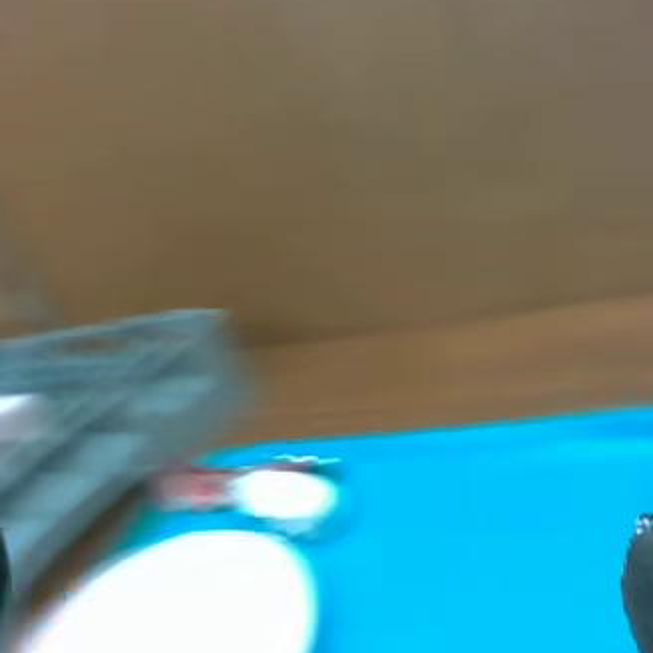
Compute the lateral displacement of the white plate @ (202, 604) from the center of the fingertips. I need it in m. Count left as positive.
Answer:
0.069
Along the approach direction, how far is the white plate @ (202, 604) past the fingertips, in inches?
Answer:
8.2
